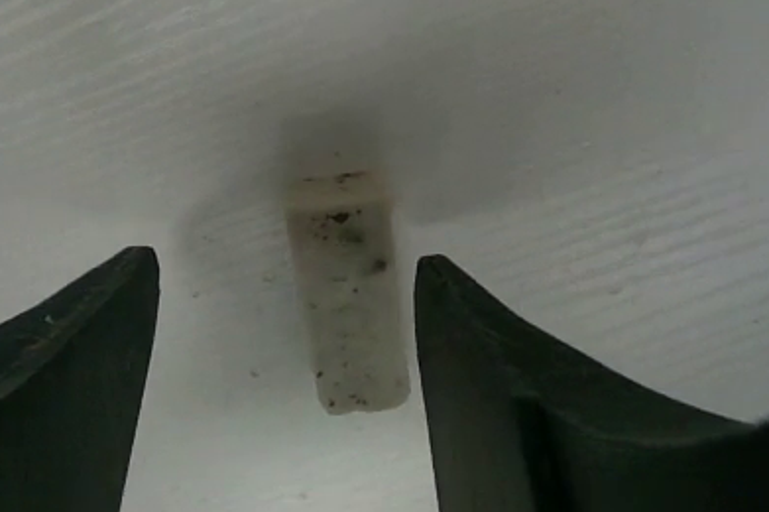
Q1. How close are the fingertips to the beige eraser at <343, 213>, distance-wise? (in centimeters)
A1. 1.5

